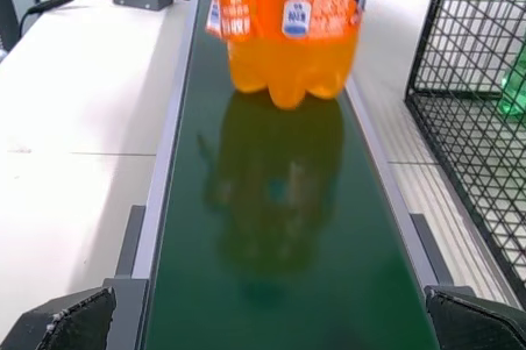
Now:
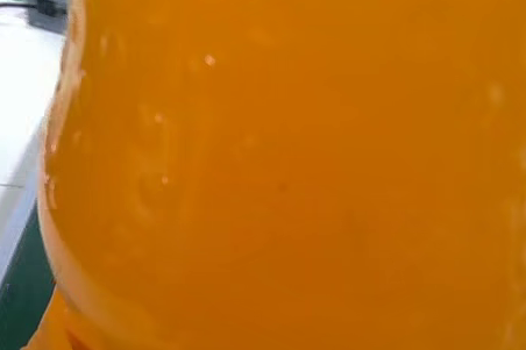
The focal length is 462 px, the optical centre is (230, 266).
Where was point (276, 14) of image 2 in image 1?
out of view
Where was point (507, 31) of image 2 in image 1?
out of view
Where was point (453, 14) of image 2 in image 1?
out of view
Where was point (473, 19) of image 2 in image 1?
out of view
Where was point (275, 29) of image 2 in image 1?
out of view
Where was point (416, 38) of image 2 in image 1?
out of view
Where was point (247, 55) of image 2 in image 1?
out of view
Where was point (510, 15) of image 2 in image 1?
out of view
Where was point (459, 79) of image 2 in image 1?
out of view
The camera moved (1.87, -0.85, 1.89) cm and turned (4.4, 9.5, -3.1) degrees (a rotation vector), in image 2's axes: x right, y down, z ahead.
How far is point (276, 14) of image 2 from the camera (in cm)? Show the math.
In image 1: out of view, so can't triangulate
Estimated depth: about 4.0 cm
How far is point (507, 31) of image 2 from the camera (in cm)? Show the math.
In image 1: out of view, so can't triangulate
Estimated depth: about 4.0 cm
